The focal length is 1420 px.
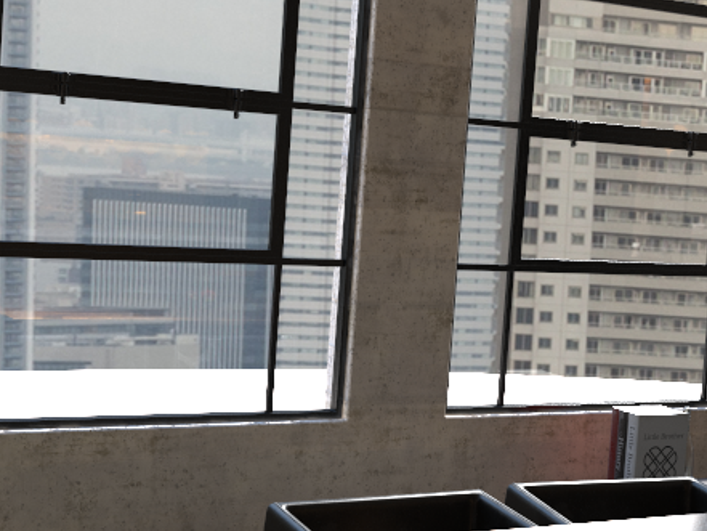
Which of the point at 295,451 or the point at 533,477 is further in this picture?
the point at 533,477

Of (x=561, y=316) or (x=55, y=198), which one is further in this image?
(x=561, y=316)

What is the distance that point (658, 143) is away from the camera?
6473 millimetres

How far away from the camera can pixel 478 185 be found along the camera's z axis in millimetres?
6099

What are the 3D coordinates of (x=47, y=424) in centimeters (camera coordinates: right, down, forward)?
(-112, 58, 540)

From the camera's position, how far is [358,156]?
582 cm

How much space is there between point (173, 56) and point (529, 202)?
171 cm

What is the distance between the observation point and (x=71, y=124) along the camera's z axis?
535 centimetres

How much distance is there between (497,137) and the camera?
612 cm

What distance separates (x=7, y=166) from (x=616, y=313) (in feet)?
9.17

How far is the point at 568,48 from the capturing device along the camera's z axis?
6.22 metres

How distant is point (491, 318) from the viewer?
6.20 m

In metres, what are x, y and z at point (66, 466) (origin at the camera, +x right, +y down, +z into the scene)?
(-1.05, 0.74, 5.40)

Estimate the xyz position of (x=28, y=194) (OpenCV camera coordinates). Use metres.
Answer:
(-1.17, -0.26, 5.31)

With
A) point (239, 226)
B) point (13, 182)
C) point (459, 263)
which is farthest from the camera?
point (459, 263)

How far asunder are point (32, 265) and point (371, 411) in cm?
149

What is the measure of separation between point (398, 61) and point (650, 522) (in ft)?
8.24

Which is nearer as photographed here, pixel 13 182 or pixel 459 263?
pixel 13 182

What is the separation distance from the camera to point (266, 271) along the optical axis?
18.8 ft

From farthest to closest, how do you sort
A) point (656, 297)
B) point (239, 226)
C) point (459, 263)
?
point (656, 297) > point (459, 263) > point (239, 226)

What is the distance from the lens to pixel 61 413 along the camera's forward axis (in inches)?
214

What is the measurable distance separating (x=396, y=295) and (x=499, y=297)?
546mm

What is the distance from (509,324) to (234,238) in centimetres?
133
